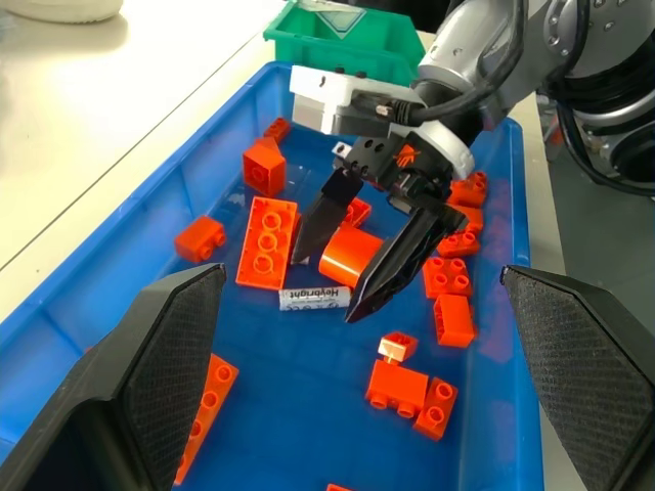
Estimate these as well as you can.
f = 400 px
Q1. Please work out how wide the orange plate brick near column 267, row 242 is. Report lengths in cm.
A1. About 3.0 centimeters

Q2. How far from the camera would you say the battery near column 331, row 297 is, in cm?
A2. About 25.6 centimeters

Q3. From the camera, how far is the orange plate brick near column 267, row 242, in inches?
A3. About 10.4 inches

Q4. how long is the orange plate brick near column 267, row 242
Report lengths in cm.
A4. About 5.9 centimeters

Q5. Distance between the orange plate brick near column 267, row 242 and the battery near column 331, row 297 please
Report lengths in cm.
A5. About 5.5 centimeters

